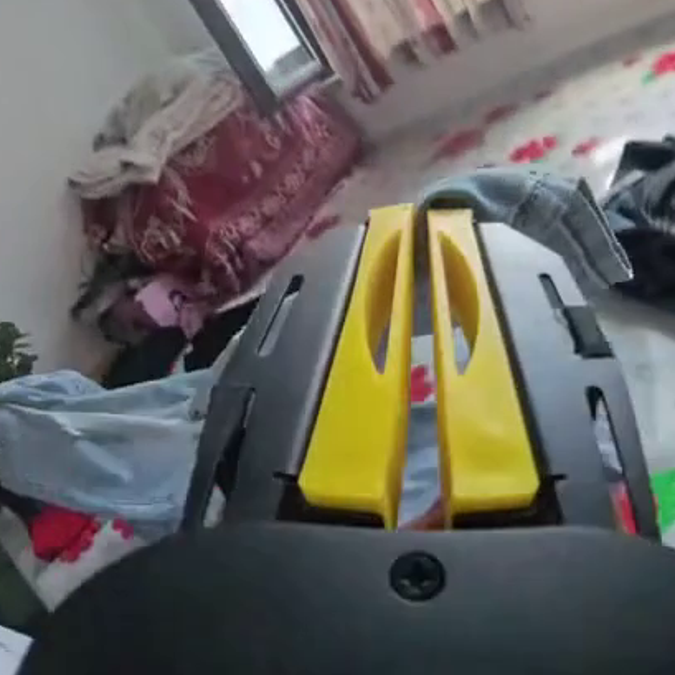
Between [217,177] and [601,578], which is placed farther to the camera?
[217,177]

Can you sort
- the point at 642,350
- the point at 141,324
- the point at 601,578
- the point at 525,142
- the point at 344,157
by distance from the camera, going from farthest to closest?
the point at 344,157 > the point at 141,324 > the point at 525,142 > the point at 642,350 > the point at 601,578

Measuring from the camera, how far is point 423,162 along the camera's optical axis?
1.389 m

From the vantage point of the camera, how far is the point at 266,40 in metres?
1.592

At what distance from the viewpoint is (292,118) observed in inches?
64.25

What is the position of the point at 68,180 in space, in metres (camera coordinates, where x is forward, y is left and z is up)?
(1.449, 0.973, 0.497)

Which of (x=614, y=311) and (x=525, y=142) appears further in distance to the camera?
(x=525, y=142)

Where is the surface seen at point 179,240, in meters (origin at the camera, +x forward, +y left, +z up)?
(1.303, 0.467, 0.265)

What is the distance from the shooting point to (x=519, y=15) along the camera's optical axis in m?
1.240

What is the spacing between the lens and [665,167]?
576mm

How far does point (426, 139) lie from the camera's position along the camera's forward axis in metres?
1.530

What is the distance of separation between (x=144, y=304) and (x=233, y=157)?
570 mm

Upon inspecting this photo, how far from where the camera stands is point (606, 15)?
3.708ft

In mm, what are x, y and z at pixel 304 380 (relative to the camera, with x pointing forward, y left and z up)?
(80, 6, -7)

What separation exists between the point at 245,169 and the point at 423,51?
78.4 cm

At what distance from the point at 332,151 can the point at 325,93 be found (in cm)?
28.0

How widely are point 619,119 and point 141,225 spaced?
1361 mm

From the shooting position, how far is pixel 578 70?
1235 millimetres

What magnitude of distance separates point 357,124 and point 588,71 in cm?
98.8

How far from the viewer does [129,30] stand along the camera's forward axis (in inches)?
61.44

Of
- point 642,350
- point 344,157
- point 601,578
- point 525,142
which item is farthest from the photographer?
point 344,157

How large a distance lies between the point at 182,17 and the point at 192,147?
3.062 ft

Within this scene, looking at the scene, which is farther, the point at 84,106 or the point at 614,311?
the point at 84,106
